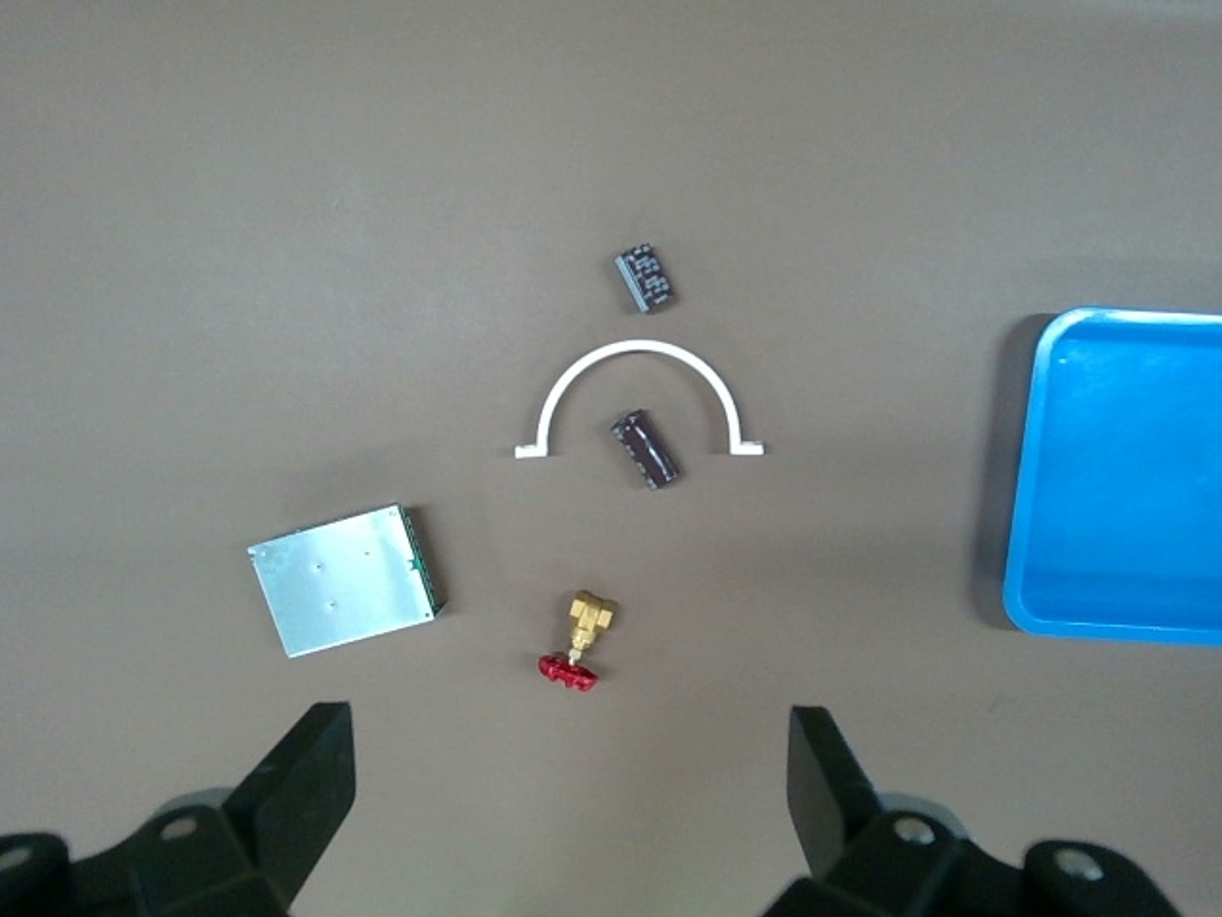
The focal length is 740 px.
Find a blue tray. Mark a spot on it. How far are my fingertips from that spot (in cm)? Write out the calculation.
Where the fingertips would meet: pixel (570, 746), depth ≈ 16.4 cm
Blue tray: pixel (1117, 505), depth ≈ 61.4 cm
Ahead = object depth − fingertip depth = 61.4 − 16.4 = 45.0 cm
Right of the fingertips ≈ 42.9 cm
Down from the fingertips ≈ -3.0 cm
Straight-line distance = √(ahead² + right² + down²) = √(45.0² + 42.9² + (-3.0)²) = 62.2 cm
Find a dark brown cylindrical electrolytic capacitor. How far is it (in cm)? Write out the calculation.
Position in the image: (634, 430)
Edge pixels: (626, 417), (669, 483)
Apparent span = √((669 − 626)² + (483 − 417)²) = 79 px
True span ≈ 6.2 cm
Depth = focal length × true span / apparent span = 740 × 6.2 / 79 = 58.1 cm
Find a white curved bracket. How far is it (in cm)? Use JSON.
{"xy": [739, 447], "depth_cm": 59.0}
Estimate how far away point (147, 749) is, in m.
0.662
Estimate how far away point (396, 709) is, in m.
0.652
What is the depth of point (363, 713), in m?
0.653
